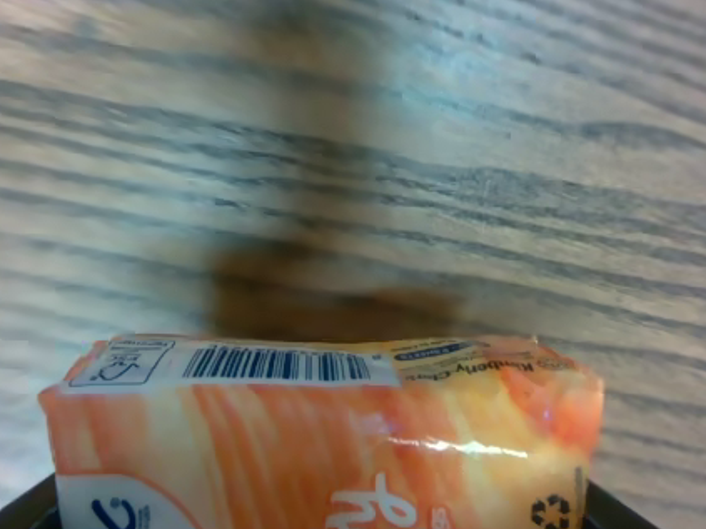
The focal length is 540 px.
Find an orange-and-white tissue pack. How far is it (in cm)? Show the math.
Position in the image: (322, 451)
Opposite edges: (52, 451), (593, 451)
Span in the image = 593 - 52 = 541 px
True span ≈ 7.2 cm
Distance from the camera = focal length * true span / span in the image = 540 * 7.2 / 541 = 7.2 cm
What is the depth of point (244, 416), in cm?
7.0
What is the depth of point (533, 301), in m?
0.12
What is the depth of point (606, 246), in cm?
11.7
